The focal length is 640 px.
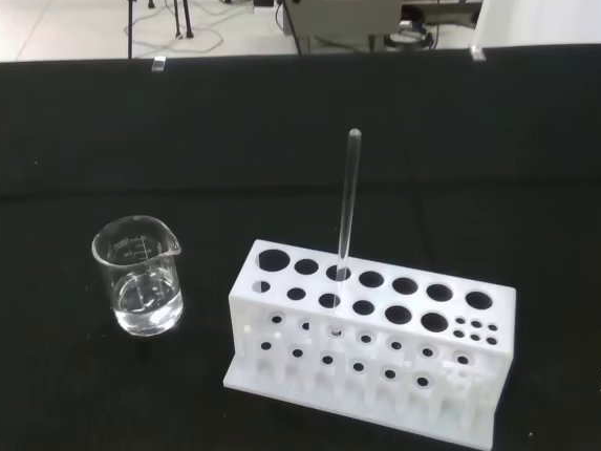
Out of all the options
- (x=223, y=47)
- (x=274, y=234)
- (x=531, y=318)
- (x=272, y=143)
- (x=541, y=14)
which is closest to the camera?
(x=531, y=318)

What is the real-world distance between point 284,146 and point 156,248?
11.19 inches

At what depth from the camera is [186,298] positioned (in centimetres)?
64.3

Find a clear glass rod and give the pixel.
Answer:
(346,205)

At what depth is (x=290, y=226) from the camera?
72.1cm

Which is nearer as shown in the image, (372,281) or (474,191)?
(372,281)

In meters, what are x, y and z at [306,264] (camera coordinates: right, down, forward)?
(0.006, 0.035, 0.568)

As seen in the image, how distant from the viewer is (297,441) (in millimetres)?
529

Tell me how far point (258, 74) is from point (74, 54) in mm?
1850

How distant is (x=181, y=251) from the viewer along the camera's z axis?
2.272 feet

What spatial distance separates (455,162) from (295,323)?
1.242 ft

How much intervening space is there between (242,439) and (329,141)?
0.434 metres

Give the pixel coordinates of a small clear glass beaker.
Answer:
(138, 288)

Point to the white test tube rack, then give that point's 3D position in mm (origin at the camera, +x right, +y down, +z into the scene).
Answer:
(367, 343), at (55, 97, 524)

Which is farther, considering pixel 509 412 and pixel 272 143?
pixel 272 143

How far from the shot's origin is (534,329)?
613 mm

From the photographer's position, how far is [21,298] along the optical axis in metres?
0.645

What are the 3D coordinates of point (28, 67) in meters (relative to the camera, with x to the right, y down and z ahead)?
(-0.417, -0.243, 0.992)

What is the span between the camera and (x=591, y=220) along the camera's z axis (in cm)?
72.5

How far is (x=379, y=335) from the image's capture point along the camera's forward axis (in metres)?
0.512
